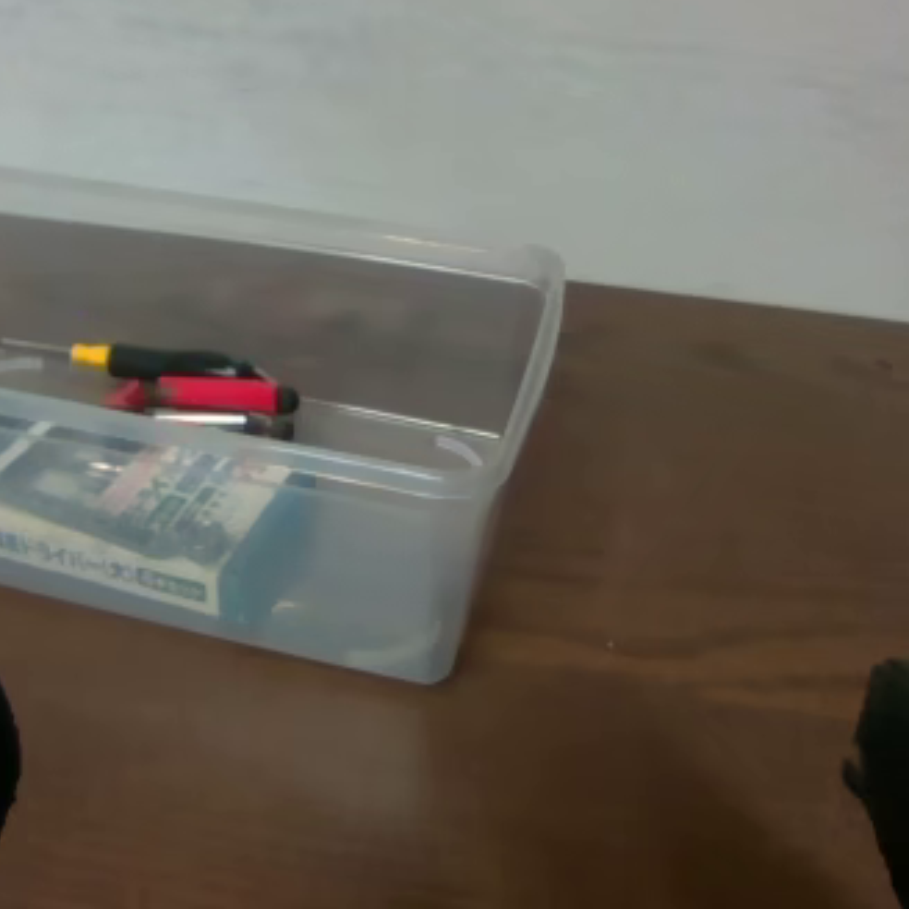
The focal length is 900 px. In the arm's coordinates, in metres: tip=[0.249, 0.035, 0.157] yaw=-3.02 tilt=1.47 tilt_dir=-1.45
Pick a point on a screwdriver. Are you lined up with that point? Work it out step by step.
Screwdriver: at (123, 358)
Where the gripper would land, going straight down: below the picture
Gap right in the picture ≈ -0.144 m
Gap up in the picture ≈ 0.331 m
Picture right, in the arm's axes = (cos(yaw), sin(yaw)) = (cos(-3.02), sin(-3.02)) = (-0.993, -0.121)
Picture up, in the arm's axes = (-sin(yaw), cos(yaw)) = (0.121, -0.993)
Move = gap right · picture right + gap up · picture up = -0.144 · (-0.993, -0.121) + 0.331 · (0.121, -0.993) = (0.183, -0.311) m
Target = tip + move = (0.249, 0.035) + (0.183, -0.311) = (0.432, -0.276) m
Length of the move = √(0.183² + (-0.311)²) = 0.361 m
Lined up (within 0.02 m)? 0.361 ≥ 0.02, so no
